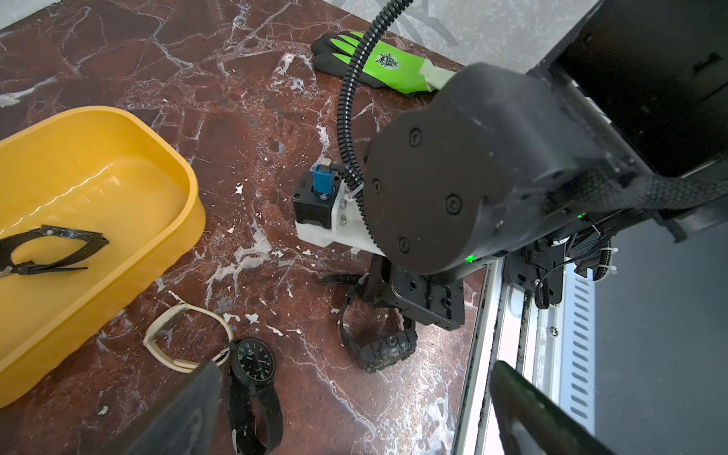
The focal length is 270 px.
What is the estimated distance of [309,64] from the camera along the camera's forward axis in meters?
0.427

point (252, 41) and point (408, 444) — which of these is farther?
point (252, 41)

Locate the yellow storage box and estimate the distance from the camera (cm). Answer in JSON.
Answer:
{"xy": [189, 230], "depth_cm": 24.5}

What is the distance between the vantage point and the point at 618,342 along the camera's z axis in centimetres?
32.4

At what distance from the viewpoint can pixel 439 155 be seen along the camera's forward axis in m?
0.089

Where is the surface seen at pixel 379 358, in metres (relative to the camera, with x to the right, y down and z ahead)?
(0.013, 0.104, 0.230)

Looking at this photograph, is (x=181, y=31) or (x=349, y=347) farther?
(x=181, y=31)

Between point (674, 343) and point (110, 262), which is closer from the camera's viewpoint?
point (110, 262)

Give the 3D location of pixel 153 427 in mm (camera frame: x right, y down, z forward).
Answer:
(-52, 46, 66)

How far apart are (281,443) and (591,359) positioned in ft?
1.104

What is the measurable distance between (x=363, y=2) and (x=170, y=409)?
0.665 metres

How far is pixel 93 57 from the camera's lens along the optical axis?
355mm

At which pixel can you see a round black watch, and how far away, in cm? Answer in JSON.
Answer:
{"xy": [256, 361], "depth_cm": 23.4}

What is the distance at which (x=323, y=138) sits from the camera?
0.372m

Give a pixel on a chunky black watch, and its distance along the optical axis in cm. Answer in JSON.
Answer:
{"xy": [384, 349], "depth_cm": 22.9}

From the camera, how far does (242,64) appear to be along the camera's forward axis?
400 mm

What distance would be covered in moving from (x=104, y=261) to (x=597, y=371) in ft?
1.728

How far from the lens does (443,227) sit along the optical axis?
92mm

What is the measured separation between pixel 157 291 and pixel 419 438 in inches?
11.10

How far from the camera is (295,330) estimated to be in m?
0.268

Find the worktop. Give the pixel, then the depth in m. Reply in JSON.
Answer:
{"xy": [266, 110], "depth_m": 0.373}
